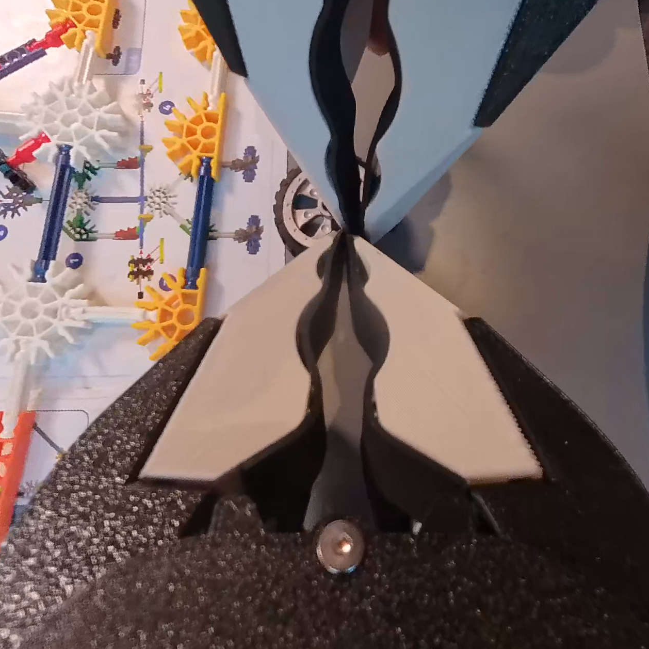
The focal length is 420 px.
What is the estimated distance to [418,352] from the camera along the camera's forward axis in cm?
8.8

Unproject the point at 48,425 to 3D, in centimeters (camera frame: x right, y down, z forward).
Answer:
(-9.8, 3.5, 16.1)

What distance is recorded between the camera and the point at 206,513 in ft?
0.212

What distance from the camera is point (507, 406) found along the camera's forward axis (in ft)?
0.247

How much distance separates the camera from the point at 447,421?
73 mm

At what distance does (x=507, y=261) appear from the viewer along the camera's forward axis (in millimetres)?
158

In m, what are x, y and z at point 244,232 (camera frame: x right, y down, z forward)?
(-0.031, -0.037, 0.166)

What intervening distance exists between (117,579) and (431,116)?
99mm

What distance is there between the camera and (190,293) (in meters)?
0.159

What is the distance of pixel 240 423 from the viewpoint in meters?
0.075

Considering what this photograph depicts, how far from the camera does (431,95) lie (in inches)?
3.41

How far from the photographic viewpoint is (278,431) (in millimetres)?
74

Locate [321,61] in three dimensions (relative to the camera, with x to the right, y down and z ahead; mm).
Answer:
(-1, -63, 94)
